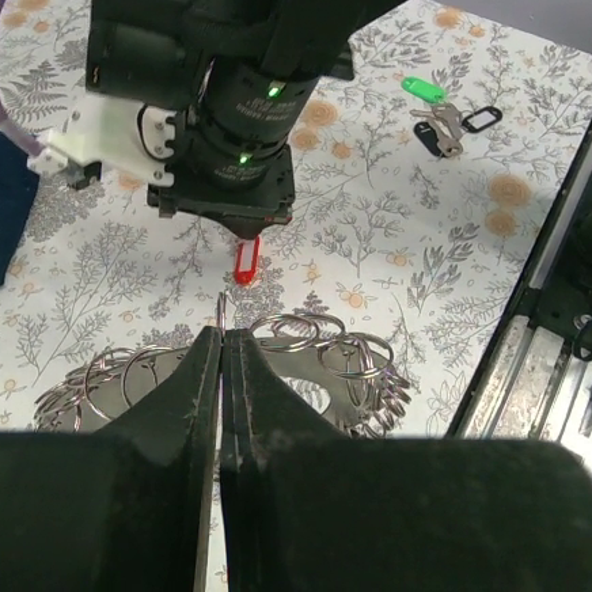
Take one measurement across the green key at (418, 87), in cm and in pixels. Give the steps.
Actual size ≈ 4.8 cm
Edges: (403, 80), (443, 100)
Apparent size = √((443 - 403)² + (100 - 80)²) = 45 px
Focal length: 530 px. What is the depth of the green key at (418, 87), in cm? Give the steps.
Depth = focal length · actual size / apparent size = 530 · 4.8 / 45 = 56.5 cm
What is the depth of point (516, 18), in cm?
65.4
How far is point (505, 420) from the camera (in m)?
0.39
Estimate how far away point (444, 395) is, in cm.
40.5
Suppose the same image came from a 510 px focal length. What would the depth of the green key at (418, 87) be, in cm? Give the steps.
Depth = focal length · actual size / apparent size = 510 · 4.8 / 45 = 54.4 cm
